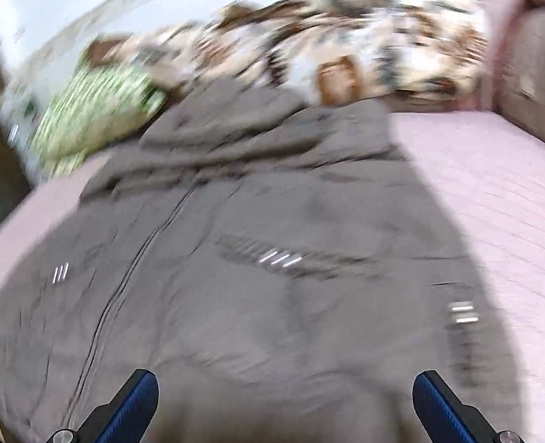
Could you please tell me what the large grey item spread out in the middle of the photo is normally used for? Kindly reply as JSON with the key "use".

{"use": "wearing on the upper body to keep warm"}

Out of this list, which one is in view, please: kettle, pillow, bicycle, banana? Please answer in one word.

Pillow

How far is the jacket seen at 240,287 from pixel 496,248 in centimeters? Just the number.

22.4

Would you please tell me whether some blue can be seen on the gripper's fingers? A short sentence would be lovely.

Yes, there is some blue on the gripper's fingers.

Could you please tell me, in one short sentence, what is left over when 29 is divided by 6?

The remainder is 5.

